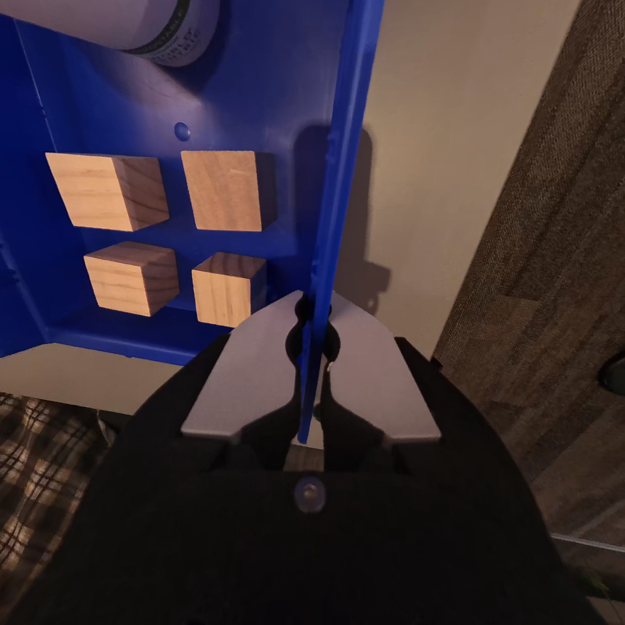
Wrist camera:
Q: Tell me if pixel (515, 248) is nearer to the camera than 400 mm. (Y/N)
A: N
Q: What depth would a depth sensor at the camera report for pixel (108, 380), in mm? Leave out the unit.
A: 291
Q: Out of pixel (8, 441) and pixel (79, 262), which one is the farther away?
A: pixel (8, 441)
